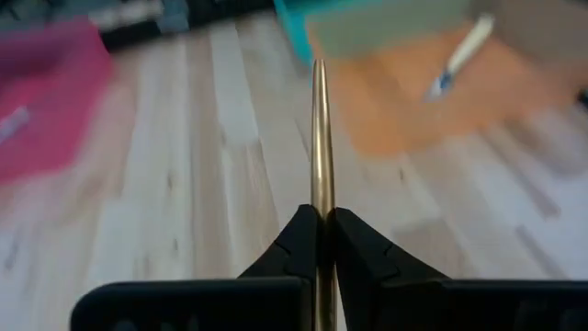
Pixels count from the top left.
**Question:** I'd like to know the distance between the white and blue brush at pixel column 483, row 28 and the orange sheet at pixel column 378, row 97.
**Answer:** Roughly 0.168 metres

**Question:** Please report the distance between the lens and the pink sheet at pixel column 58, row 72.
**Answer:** Roughly 0.485 metres

